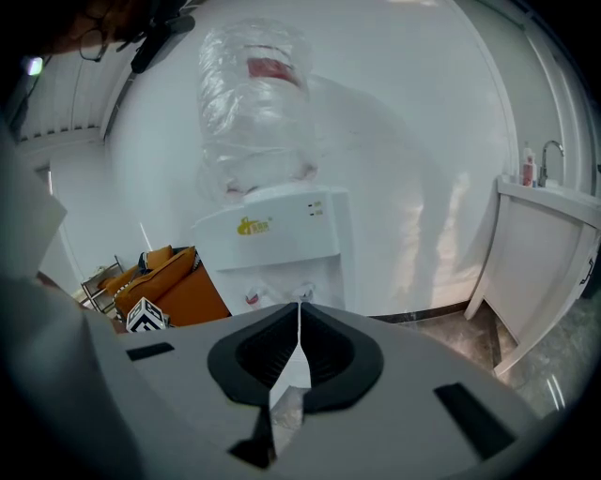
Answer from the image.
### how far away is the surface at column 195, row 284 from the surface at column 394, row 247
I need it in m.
0.997 m.

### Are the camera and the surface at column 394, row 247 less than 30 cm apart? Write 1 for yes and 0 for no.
0

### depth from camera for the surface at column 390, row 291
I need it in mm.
581 mm.

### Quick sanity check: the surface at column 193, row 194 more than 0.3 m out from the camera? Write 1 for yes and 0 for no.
1

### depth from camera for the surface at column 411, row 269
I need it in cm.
51.9 cm.

